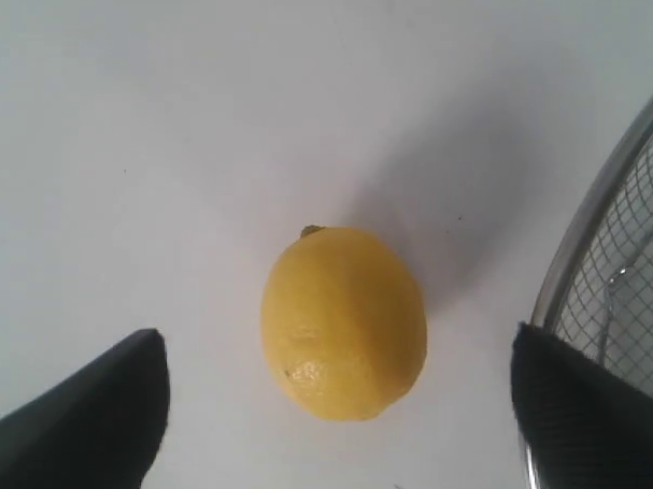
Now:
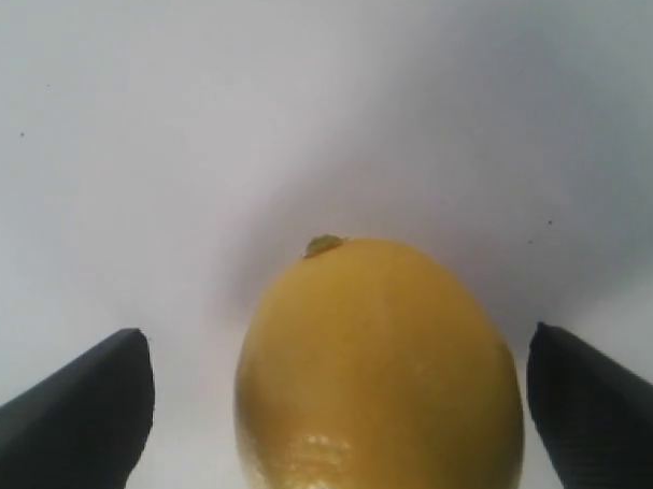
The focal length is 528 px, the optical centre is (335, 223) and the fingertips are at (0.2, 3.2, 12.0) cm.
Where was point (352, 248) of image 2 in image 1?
[326, 232]
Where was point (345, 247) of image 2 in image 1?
[323, 231]
